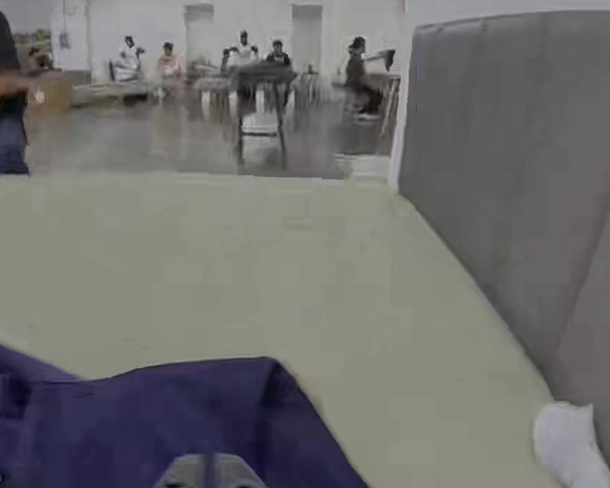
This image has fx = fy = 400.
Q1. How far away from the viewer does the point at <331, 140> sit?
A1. 4340 millimeters

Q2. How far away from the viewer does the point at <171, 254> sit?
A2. 521 millimeters

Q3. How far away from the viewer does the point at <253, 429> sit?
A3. 187 millimeters

